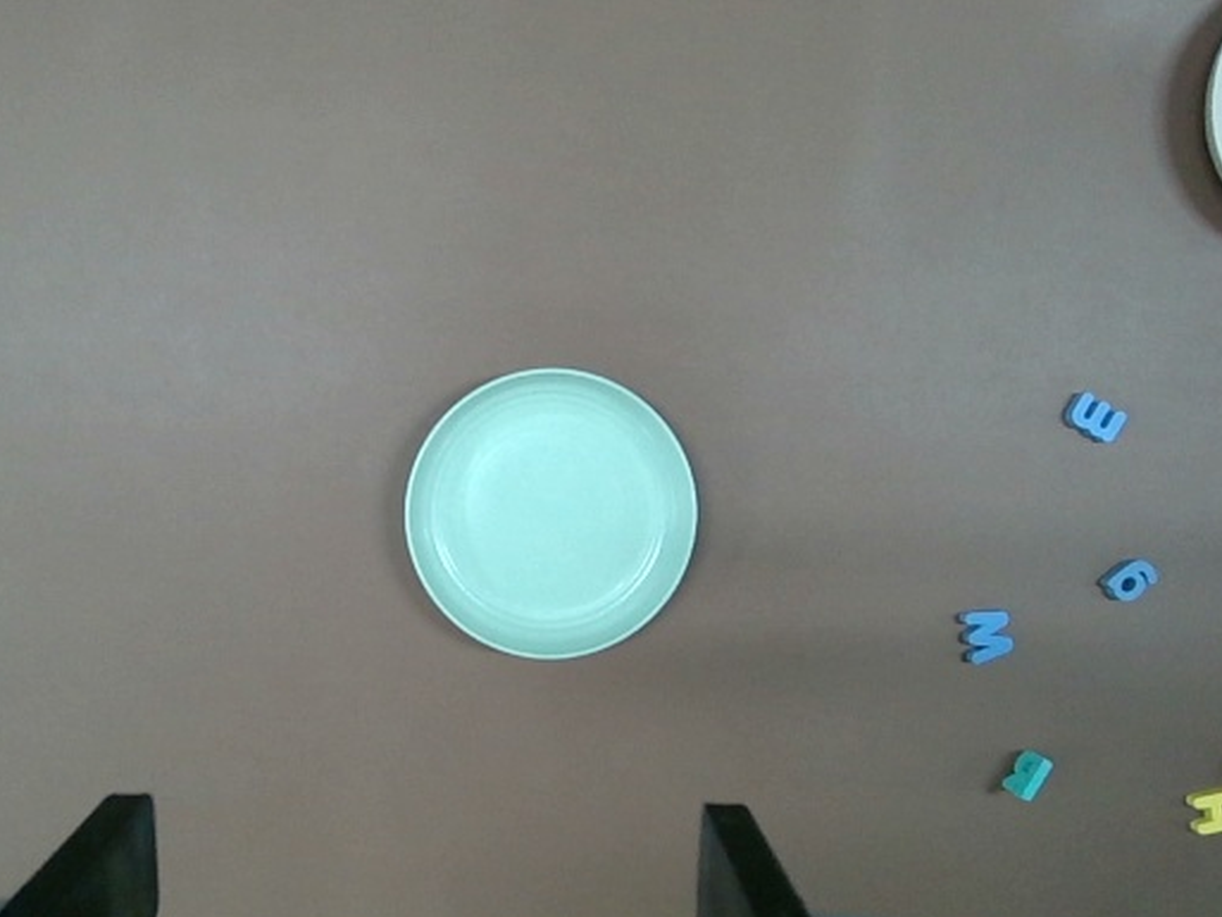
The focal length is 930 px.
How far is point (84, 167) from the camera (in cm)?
63.2
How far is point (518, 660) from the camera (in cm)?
66.7
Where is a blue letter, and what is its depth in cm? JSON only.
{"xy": [987, 622], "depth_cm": 66.8}
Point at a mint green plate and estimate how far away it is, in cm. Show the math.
Pixel: (553, 503)
Endpoints: (406, 514), (696, 514)
Size in the image = 696 - 406 = 290 px
Actual size ≈ 20.0 cm
Distance = focal length × actual size / size in the image = 930 × 20.0 / 290 = 64.1 cm
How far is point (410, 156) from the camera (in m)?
0.64
